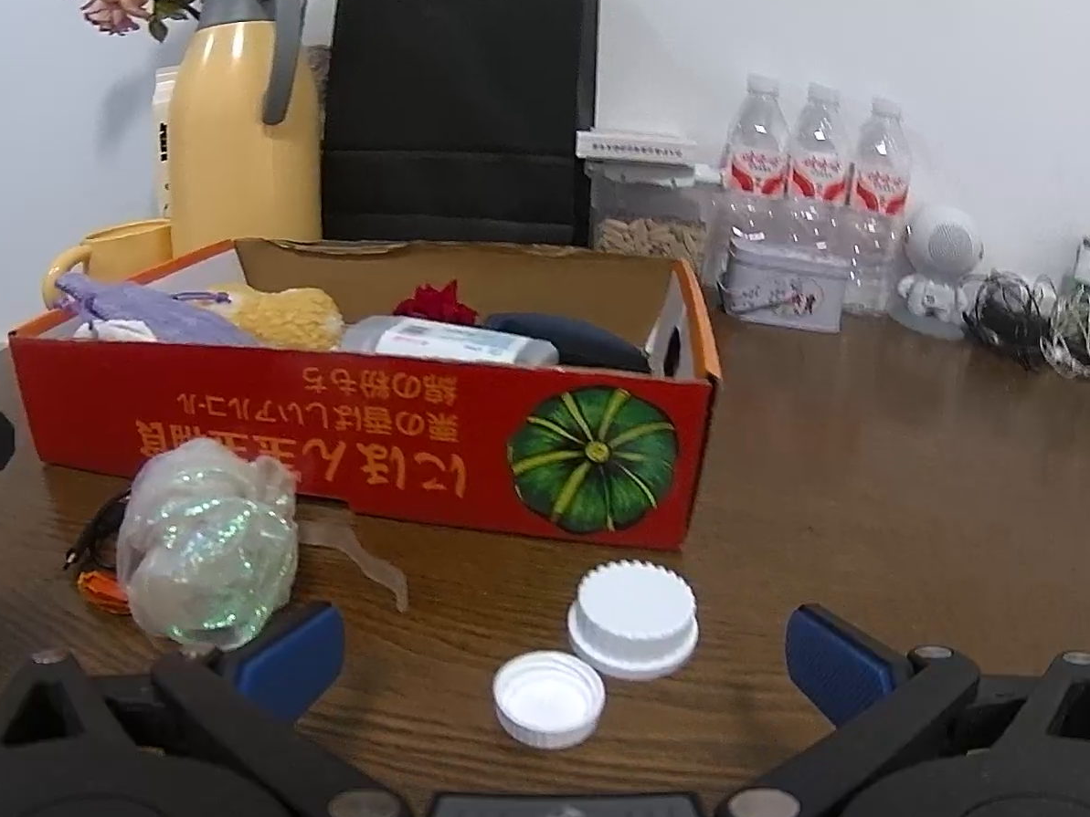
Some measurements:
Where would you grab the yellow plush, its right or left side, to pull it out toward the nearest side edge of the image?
left
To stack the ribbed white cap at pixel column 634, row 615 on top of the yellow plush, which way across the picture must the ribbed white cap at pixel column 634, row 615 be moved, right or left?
left
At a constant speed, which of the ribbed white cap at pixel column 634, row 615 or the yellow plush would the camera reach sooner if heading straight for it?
the ribbed white cap
